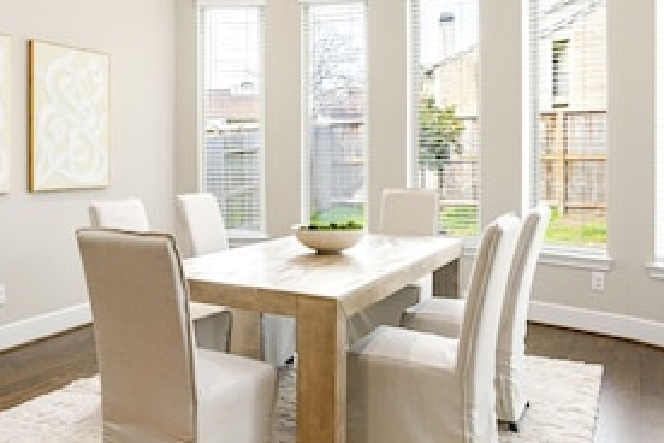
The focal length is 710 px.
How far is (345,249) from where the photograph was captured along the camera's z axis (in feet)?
10.7

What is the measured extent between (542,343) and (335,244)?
201 cm

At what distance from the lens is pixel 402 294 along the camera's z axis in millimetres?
3831

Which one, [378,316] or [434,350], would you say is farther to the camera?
[378,316]

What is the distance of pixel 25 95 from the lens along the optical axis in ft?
13.5

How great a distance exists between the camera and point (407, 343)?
279 centimetres

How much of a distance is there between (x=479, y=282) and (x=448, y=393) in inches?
15.7

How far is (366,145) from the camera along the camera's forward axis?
5424 mm

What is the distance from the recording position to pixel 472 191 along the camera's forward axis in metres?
5.25

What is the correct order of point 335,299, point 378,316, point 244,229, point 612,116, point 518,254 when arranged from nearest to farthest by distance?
1. point 335,299
2. point 518,254
3. point 378,316
4. point 612,116
5. point 244,229

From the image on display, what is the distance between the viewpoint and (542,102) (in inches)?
197

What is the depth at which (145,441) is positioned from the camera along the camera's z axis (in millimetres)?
2166

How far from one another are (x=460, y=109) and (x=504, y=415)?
8.56 ft

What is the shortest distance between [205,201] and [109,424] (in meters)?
1.88

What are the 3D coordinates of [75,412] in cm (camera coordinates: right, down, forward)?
(-116, 86, 313)

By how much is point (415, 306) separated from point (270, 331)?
2.33ft

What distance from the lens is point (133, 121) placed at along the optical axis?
513cm

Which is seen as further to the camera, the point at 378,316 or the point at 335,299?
the point at 378,316

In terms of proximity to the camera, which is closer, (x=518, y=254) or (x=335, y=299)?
(x=335, y=299)

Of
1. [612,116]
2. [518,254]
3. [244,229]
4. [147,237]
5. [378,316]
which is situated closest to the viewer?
[147,237]

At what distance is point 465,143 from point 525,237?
7.89ft

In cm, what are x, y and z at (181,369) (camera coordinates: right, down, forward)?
(-45, 43, 207)

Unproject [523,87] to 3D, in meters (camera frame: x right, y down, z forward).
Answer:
(1.25, -0.92, 4.99)
